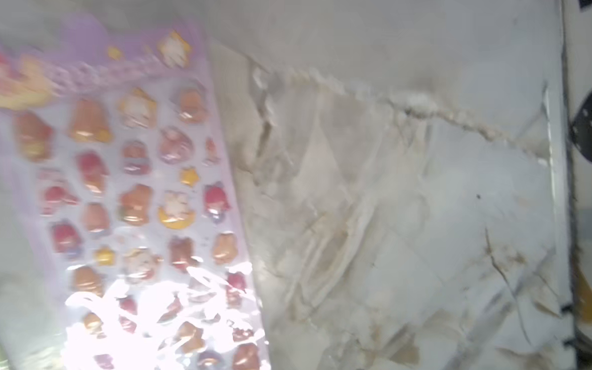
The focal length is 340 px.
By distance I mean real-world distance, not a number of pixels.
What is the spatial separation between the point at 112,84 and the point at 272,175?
8.1cm

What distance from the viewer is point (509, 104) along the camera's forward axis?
203 millimetres

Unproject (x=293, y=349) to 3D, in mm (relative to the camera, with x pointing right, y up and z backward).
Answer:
(-2, -87, -191)

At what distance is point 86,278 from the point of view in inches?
5.59

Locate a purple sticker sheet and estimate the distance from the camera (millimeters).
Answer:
(130, 193), 142 millimeters

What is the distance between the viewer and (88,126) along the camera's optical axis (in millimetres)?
130

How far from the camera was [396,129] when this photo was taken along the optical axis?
18.3cm

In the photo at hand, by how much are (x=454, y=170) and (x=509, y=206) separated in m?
0.045

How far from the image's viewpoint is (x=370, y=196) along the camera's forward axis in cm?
18.6

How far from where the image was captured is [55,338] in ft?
0.466

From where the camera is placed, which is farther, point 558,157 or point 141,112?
point 558,157

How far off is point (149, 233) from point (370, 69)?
4.99 inches

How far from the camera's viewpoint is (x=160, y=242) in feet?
0.497

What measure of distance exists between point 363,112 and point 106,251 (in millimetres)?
137

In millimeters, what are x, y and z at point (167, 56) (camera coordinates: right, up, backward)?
(-55, 50, -137)

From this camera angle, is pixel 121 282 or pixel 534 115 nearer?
pixel 121 282

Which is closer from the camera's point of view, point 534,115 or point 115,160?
point 115,160

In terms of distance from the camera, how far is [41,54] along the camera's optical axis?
120 mm
